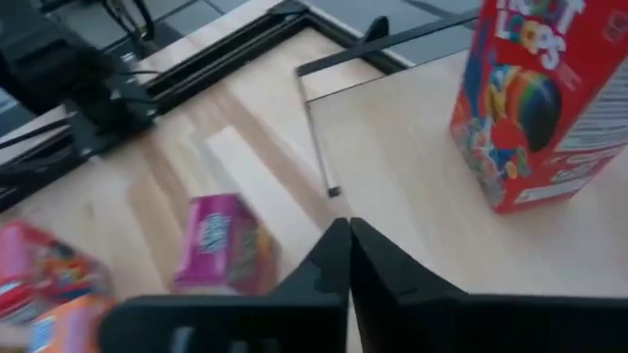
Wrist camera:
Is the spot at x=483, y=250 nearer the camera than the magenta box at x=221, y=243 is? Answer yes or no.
yes

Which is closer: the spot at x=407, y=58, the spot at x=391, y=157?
spot at x=391, y=157

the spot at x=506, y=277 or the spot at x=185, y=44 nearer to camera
spot at x=506, y=277

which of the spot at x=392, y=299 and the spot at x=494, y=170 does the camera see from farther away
spot at x=494, y=170

